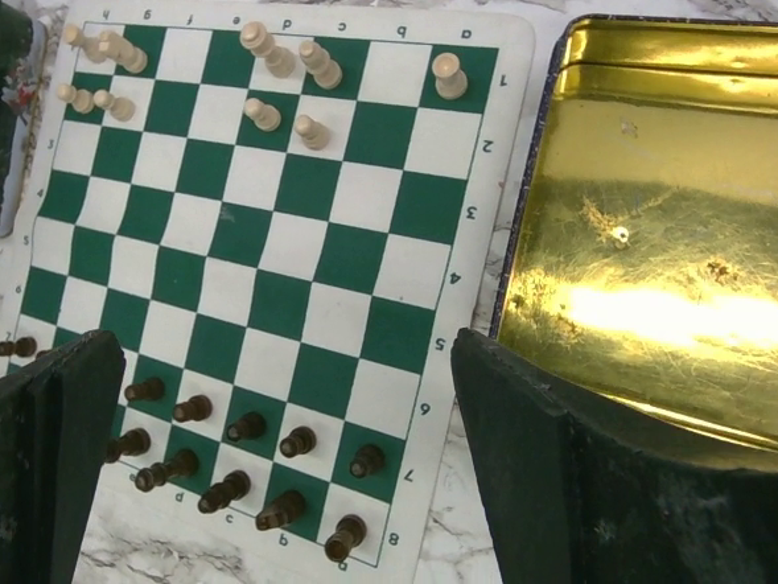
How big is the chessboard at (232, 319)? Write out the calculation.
True span ~ 33.5 cm
Opposite edges: (186, 522), (305, 6)
Apparent span = sqrt((305 - 186)**2 + (522 - 6)**2) = 530 px
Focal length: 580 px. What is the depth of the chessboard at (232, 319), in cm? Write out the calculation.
Depth = focal length * true span / apparent span = 580 * 33.5 / 530 = 36.7 cm
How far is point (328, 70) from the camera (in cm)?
32.9
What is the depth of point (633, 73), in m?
0.285
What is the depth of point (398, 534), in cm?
31.6
